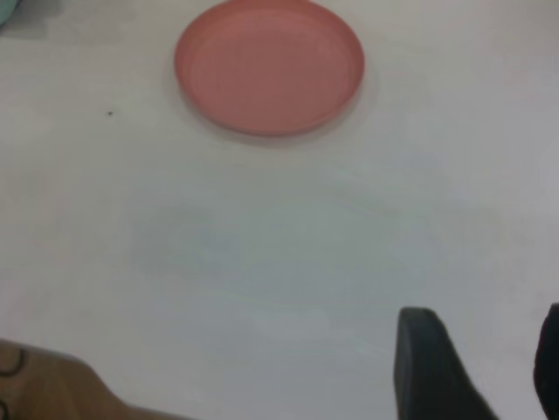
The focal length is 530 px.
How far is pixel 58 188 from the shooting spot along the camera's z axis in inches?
20.06

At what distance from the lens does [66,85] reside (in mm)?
576

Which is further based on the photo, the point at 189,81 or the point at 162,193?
the point at 189,81

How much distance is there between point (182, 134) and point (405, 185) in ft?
0.76

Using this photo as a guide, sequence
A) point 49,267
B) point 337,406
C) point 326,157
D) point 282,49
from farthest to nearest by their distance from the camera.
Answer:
point 282,49
point 326,157
point 49,267
point 337,406

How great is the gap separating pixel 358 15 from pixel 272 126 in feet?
0.66

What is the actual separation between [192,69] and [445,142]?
0.28 meters

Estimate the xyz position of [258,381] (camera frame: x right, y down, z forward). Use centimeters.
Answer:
(-1.3, 13.2, 42.1)

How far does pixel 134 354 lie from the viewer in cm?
43.1

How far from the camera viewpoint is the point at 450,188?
0.52 m

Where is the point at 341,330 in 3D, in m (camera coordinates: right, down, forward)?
(0.056, 0.096, 0.443)

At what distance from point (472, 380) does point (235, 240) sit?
229 mm

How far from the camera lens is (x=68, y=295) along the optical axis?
1.496 feet

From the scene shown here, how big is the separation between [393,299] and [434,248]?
0.07m

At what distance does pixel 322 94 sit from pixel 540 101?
232 millimetres

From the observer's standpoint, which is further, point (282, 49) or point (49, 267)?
point (282, 49)

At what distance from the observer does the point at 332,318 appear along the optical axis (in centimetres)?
44.8

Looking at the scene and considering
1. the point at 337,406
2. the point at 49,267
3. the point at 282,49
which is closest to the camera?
the point at 337,406

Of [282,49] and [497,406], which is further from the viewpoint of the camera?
[282,49]

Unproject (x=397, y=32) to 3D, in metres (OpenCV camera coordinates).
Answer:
(0.143, -0.212, 0.624)

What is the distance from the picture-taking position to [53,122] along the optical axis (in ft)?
1.80

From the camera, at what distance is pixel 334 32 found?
0.61 m

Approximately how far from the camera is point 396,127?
553 mm
